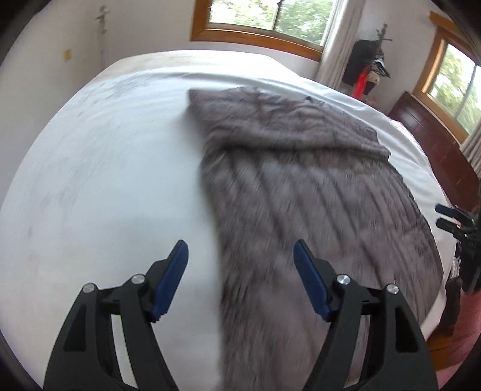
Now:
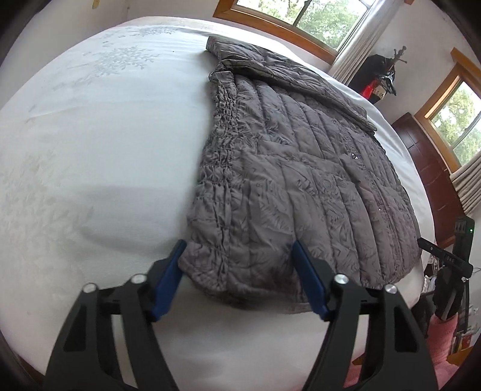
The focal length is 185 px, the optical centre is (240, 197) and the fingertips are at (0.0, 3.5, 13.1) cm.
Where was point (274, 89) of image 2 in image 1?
[279, 158]
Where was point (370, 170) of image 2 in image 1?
[390, 227]
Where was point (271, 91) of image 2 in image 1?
[276, 172]
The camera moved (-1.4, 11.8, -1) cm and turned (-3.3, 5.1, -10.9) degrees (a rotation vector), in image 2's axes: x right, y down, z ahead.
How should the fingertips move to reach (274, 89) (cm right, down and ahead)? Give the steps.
Match in image 1: (279, 158)
Lens distortion: too large to triangulate
Estimated depth ≈ 25.8 cm
Right of the camera ≈ 5.5 cm
Down from the camera ≈ -17.5 cm
Offset = (right, down, depth) - fingertips = (5.5, -17.5, 25.8) - (0.0, 3.5, 13.1) = (5.5, -21.0, 12.7) cm
Between the fingers? no
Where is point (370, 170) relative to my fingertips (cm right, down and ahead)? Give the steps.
Match in image 1: (390, 227)
Lens distortion: too large to triangulate
Estimated depth ≈ 22.9 cm
Right of the camera ≈ 19.7 cm
Down from the camera ≈ -4.1 cm
Offset = (right, down, depth) - fingertips = (19.7, -4.1, 22.9) - (0.0, 3.5, 13.1) = (19.7, -7.6, 9.8) cm
Between the fingers? no
